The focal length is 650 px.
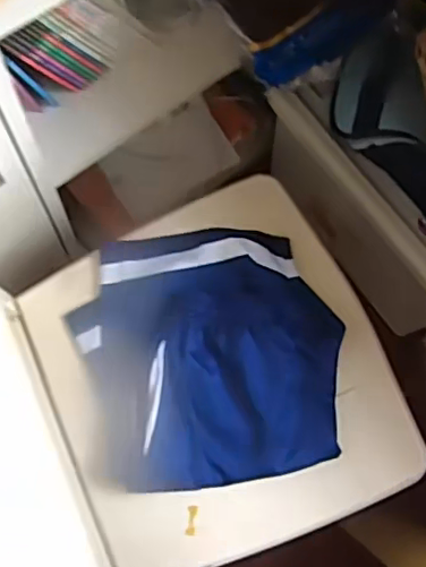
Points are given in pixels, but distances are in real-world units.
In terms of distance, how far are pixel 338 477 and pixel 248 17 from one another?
62.5cm

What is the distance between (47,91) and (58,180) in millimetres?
123

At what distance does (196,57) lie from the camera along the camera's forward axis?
3.196 feet

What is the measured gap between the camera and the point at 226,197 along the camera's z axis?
87.7 centimetres

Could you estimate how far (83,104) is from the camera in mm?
894

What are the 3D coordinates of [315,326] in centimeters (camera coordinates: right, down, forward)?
(12.5, 5.2, 80.8)

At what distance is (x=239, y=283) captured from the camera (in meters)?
0.811

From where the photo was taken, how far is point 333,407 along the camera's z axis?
0.799 meters

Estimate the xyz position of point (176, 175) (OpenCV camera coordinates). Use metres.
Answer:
(-0.065, -0.191, 1.141)

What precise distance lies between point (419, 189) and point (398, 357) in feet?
1.363

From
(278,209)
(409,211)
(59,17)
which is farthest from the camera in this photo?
(409,211)

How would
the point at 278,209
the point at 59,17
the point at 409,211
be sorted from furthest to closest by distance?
the point at 409,211, the point at 278,209, the point at 59,17

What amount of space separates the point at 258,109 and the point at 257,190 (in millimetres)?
377

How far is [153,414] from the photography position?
0.748m

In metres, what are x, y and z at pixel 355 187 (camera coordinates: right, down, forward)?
(0.230, -0.157, 1.058)

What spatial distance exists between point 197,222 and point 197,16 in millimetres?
330

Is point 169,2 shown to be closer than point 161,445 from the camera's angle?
No

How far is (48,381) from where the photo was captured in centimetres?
81.2

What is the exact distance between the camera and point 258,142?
1.197m

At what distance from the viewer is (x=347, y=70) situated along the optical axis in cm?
104.3

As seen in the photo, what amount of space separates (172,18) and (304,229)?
0.362 m

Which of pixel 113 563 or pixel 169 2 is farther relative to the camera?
pixel 169 2
